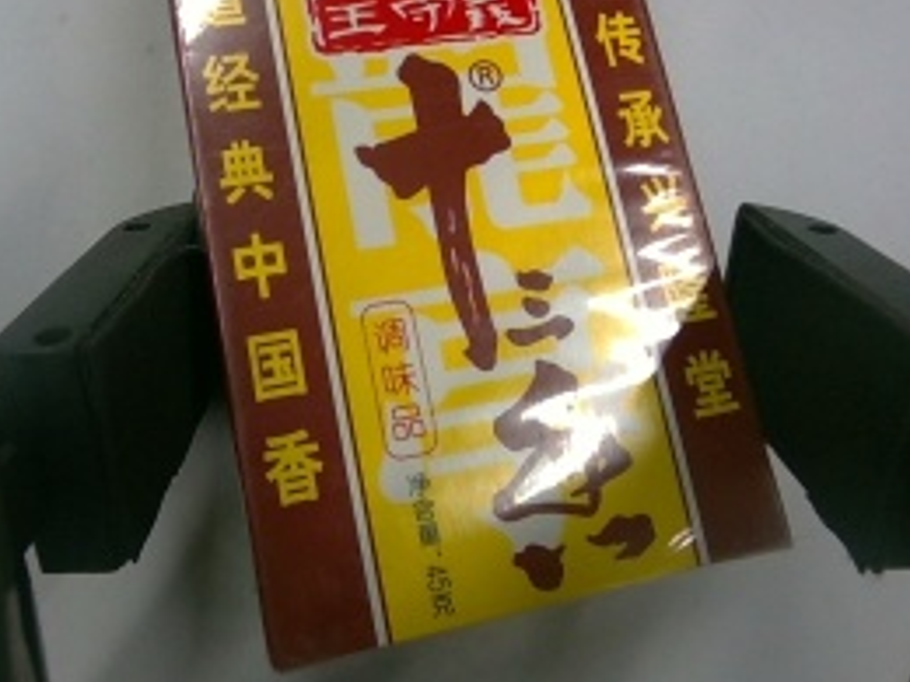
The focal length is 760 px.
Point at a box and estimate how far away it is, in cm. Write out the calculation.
Position in the image: (502, 459)
Opposite edges: (213, 271), (689, 187)
Size in the image = sqrt((689 - 213)^2 + (271 - 187)^2) = 483 px
Real size ≈ 5.7 cm
Distance = focal length * real size / size in the image = 760 * 5.7 / 483 = 9.0 cm
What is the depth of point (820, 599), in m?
0.108
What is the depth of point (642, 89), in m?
0.094
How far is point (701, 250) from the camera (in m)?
0.090
